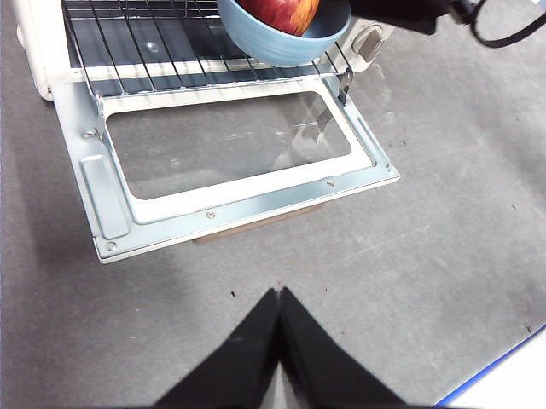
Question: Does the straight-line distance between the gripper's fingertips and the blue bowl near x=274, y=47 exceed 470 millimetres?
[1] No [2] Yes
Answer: [1] No

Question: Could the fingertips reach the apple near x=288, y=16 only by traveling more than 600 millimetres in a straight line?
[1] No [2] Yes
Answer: [1] No

